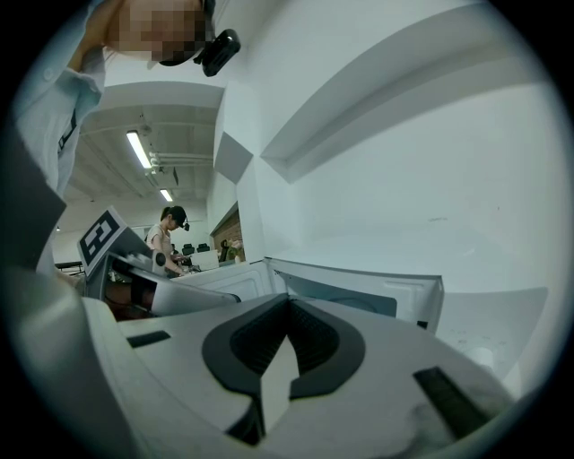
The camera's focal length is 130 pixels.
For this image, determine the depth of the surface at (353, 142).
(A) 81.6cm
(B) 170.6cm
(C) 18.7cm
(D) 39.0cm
(D) 39.0cm
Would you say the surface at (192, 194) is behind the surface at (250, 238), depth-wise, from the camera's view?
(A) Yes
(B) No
(A) Yes
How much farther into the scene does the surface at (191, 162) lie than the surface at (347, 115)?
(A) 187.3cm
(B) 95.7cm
(A) 187.3cm
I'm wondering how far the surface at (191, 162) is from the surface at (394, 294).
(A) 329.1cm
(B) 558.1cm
(A) 329.1cm
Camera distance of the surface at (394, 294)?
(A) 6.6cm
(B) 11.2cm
(B) 11.2cm
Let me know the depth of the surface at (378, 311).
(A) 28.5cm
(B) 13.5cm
(A) 28.5cm
